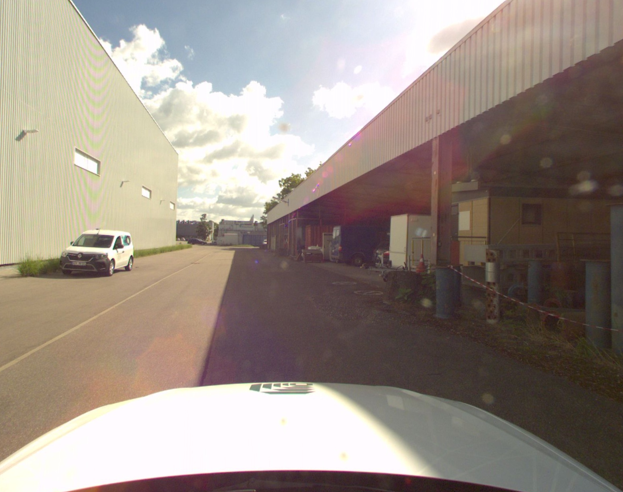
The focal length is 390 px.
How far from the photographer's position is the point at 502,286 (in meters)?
8.05

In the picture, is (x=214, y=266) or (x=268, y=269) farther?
(x=214, y=266)

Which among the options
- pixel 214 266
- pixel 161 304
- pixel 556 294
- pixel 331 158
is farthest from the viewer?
pixel 214 266

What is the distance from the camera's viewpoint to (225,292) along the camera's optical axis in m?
10.9

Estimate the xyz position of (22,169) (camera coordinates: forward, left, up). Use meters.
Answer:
(16.12, 13.02, 3.38)

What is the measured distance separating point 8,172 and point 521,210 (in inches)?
742

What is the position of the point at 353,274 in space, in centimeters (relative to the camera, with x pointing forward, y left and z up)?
(1672, -171, -118)

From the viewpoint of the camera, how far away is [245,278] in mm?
14923

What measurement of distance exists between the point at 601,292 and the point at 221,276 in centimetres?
1241

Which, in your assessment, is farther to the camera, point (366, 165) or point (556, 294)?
point (366, 165)

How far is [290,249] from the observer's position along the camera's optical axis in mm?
35241

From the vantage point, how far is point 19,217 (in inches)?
630

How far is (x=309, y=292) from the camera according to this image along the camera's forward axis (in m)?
11.2

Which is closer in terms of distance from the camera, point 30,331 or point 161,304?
point 30,331

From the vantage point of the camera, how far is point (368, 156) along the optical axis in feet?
45.5

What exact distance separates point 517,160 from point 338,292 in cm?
1118

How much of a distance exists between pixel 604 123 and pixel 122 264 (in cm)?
1773

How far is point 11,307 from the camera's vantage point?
7.89 meters

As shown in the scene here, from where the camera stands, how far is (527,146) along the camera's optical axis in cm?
1473

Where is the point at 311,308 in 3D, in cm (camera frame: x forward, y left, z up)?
(855, 5, -134)

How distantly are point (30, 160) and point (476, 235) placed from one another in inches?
739

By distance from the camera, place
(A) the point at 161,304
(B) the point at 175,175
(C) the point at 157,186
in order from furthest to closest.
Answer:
(B) the point at 175,175 → (C) the point at 157,186 → (A) the point at 161,304

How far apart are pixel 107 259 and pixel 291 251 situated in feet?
71.7
